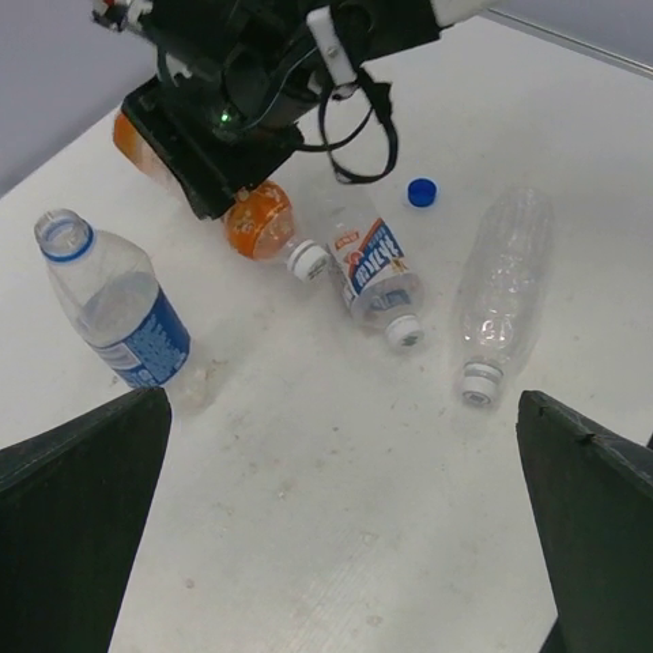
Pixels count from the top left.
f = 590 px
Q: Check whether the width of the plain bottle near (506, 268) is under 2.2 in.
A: No.
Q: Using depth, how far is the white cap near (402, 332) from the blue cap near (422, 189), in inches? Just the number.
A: 7.8
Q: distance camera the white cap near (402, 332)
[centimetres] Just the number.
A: 50.0
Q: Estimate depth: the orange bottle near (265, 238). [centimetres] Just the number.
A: 50.0
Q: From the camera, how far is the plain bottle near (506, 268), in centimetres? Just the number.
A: 52.2
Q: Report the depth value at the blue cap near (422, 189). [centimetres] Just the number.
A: 62.4
